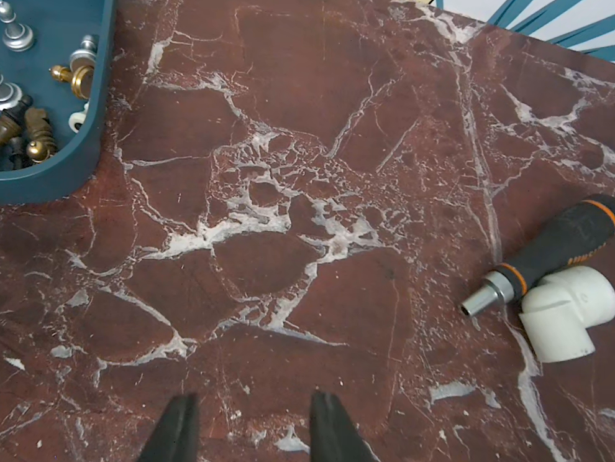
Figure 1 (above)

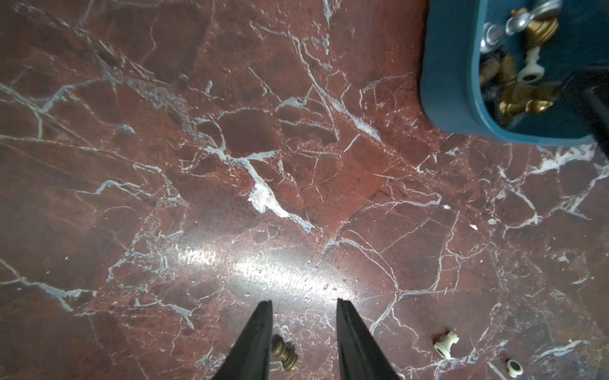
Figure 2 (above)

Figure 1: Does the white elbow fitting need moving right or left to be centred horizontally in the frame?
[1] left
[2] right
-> [1]
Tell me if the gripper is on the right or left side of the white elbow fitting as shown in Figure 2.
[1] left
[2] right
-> [1]
